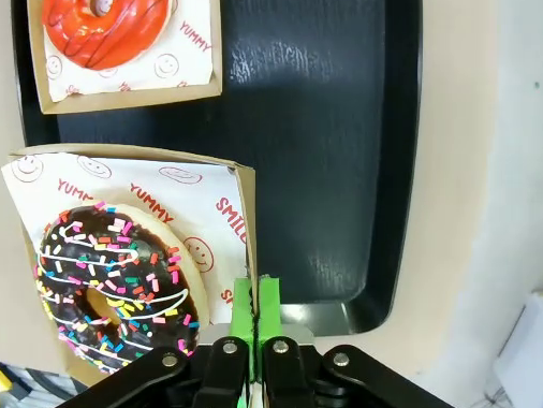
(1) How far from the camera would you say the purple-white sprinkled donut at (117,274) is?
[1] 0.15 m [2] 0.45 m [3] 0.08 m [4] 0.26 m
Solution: [1] 0.15 m
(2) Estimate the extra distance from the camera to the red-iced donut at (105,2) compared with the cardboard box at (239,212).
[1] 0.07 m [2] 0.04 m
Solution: [1] 0.07 m
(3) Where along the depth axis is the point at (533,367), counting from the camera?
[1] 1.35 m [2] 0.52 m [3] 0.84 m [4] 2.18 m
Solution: [1] 1.35 m
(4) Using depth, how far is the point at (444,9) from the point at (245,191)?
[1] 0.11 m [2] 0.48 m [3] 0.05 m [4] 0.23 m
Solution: [4] 0.23 m
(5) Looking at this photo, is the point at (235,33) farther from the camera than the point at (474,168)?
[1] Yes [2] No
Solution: [2] No
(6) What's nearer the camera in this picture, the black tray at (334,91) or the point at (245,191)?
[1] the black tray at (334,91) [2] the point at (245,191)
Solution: [2] the point at (245,191)
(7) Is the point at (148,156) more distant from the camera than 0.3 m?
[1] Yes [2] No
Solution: [2] No
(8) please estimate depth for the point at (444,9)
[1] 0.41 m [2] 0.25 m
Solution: [2] 0.25 m
